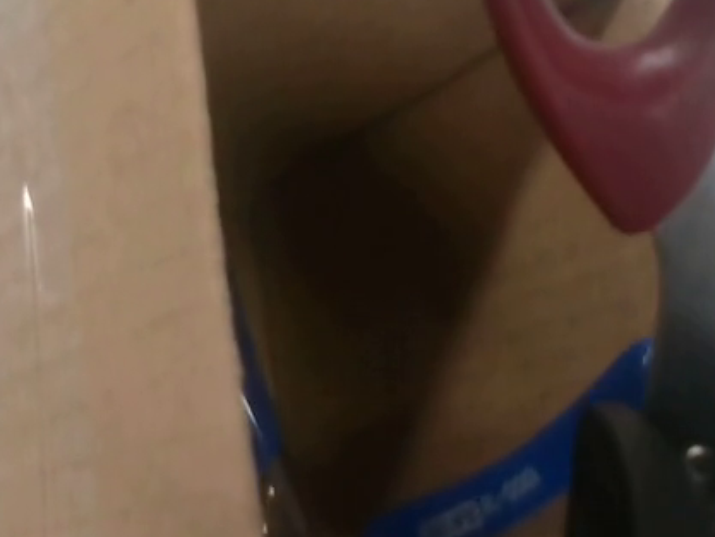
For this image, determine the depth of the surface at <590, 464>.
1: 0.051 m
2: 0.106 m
2

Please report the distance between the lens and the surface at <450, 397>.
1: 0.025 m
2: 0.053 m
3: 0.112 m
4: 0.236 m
4

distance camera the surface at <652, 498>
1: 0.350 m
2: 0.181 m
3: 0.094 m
3

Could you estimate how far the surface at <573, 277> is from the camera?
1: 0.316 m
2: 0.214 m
2

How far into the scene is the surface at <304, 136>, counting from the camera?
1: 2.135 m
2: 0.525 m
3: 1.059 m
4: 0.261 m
4

